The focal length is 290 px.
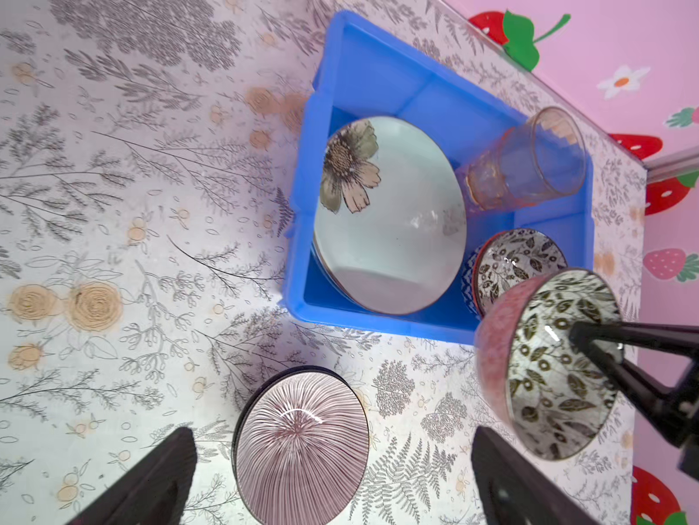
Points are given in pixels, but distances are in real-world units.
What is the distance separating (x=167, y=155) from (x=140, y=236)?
0.251 feet

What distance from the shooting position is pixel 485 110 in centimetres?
32.7

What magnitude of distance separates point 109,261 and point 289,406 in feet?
0.657

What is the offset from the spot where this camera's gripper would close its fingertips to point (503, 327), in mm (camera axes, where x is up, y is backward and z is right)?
(18, -90, 99)

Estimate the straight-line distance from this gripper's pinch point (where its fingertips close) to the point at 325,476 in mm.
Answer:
210

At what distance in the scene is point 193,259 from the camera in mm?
273

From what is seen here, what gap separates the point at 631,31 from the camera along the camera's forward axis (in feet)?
1.542

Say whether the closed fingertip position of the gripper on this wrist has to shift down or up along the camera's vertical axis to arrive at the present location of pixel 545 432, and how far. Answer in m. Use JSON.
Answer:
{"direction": "down", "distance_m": 0.058}

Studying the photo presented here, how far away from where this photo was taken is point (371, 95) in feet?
1.062

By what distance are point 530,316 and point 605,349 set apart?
50 mm

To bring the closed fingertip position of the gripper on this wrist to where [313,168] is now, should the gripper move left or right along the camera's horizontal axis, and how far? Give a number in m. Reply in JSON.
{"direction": "left", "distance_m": 0.023}

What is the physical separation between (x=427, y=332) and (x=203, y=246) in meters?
0.222

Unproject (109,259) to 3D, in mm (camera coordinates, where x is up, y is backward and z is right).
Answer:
(3, -245, -208)

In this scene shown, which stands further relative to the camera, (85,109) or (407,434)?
(407,434)

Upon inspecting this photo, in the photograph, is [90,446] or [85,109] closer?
[90,446]

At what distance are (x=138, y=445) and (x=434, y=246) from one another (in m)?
0.346

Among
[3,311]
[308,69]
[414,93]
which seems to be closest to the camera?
[3,311]

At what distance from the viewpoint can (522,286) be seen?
195 millimetres

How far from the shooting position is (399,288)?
1.065ft

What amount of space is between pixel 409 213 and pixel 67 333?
0.339 metres

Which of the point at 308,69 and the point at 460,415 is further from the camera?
the point at 460,415

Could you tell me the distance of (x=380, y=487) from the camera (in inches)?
13.09

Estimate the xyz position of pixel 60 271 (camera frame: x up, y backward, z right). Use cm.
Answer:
(-0.6, -23.0, -23.8)

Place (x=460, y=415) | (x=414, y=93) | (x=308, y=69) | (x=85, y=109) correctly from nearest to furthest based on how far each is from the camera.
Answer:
(x=85, y=109)
(x=414, y=93)
(x=308, y=69)
(x=460, y=415)

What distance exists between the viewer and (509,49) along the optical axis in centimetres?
52.2

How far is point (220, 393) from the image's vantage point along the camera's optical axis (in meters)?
0.271

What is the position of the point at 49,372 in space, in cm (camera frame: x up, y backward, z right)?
(-8.2, -22.0, -24.1)
